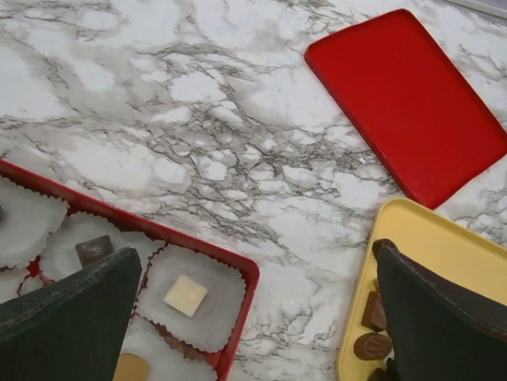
Which way would a fan aimed from the white square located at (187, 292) at the red lid push the air, right or left as seen by the camera?
Answer:
right
If a photographer sorted just the red lid and the white square into near and far layers, would the white square go in the background or the foreground?
Answer:
the foreground
To place a cup beside the red lid on the side away from the white square, should it go left or right of the red lid in the image?
Answer:
right
Cutting the print down the middle and keeping only the right piece, would you still have most of the yellow tray located at (466, 258)?
Answer:
yes
Would the red lid lead if the white square and the red lid got reeled in toward the camera together?
Answer:
no
If this picture were rotated 90 degrees clockwise, which of the white square or the red lid would be further left?
Answer:
the white square
